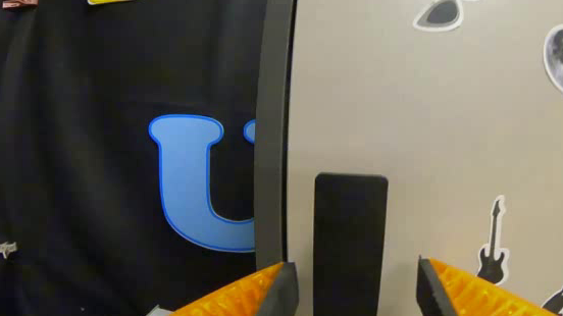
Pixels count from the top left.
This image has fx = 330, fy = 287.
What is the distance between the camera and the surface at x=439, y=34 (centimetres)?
That's 14.3 centimetres.
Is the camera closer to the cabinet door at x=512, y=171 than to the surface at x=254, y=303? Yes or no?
no
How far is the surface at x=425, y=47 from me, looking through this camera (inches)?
Close to 5.7 inches.
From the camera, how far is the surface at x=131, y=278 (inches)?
Somewhere near 26.0 inches.
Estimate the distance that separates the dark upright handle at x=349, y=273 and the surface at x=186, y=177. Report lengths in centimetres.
Straight line: 53.6 centimetres.
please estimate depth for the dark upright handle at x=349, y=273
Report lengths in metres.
The depth is 0.158 metres.
